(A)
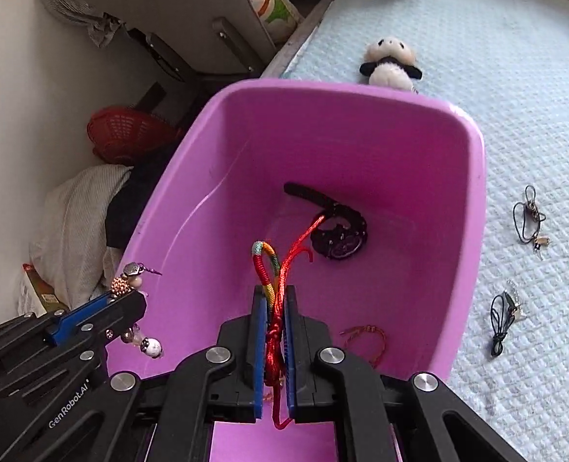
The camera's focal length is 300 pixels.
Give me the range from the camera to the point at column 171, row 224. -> 25.9 cm
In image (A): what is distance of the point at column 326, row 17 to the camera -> 53.0 cm
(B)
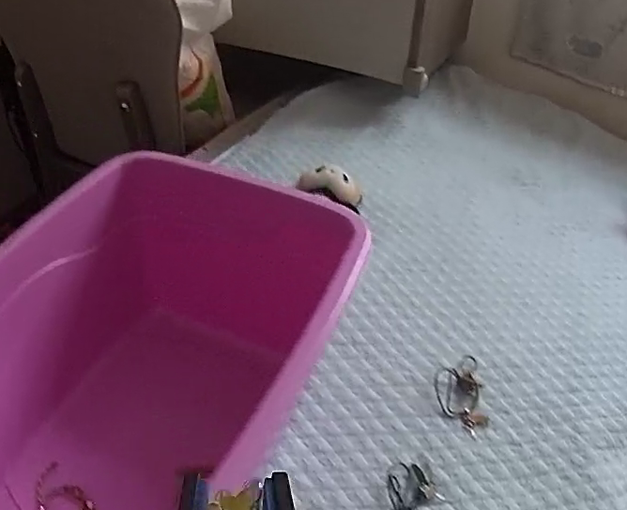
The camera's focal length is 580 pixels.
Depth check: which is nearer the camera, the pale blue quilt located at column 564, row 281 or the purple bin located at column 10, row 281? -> The purple bin
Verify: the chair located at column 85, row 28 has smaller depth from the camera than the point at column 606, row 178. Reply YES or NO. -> YES
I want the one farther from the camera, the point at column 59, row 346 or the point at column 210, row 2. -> The point at column 210, row 2
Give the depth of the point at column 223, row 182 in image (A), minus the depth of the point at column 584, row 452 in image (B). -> -21.4 cm
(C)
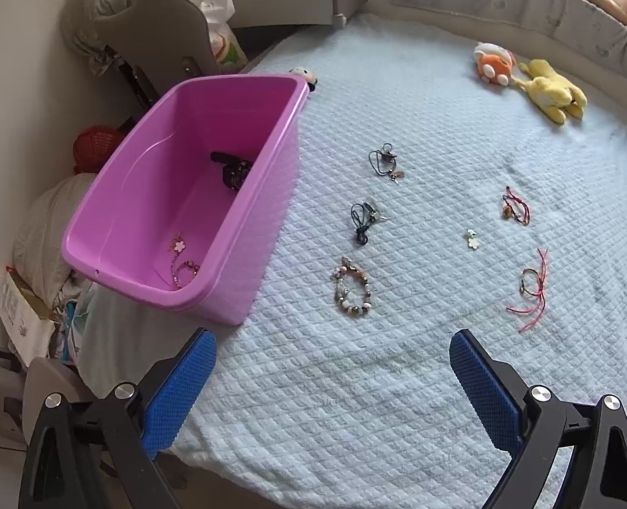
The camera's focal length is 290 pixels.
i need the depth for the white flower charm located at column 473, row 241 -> 41.7 cm
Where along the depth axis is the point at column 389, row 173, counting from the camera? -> 49.4 cm
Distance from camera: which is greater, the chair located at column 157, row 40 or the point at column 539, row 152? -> The chair located at column 157, row 40
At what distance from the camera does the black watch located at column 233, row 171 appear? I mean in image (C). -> 46.7 cm
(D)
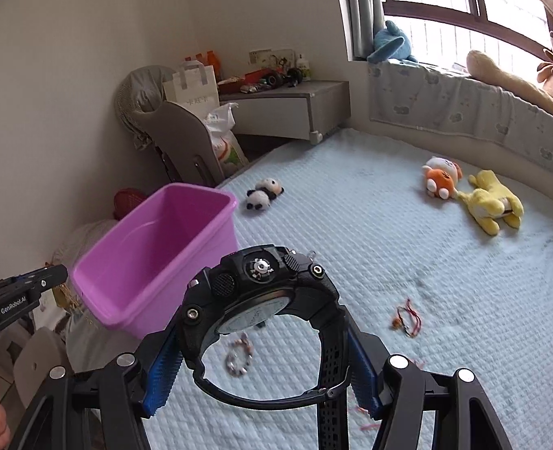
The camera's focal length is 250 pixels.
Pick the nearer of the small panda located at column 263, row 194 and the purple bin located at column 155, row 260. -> The purple bin
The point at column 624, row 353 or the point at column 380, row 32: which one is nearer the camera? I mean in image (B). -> The point at column 624, row 353
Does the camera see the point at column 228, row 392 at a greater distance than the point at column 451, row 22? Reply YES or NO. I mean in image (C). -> NO
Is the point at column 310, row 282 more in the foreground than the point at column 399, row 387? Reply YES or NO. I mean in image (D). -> NO
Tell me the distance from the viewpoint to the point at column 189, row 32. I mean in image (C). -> 55.9 cm
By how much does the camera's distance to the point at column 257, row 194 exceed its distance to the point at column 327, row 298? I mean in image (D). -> 64.6 cm
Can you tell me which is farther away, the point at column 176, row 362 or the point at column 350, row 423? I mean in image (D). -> The point at column 350, row 423
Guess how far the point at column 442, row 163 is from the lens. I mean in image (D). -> 71.0 cm
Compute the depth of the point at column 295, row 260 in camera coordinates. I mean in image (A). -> 37.6 cm
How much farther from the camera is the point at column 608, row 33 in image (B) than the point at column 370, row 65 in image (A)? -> 67.6 cm
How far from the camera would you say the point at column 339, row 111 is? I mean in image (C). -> 58.4 cm
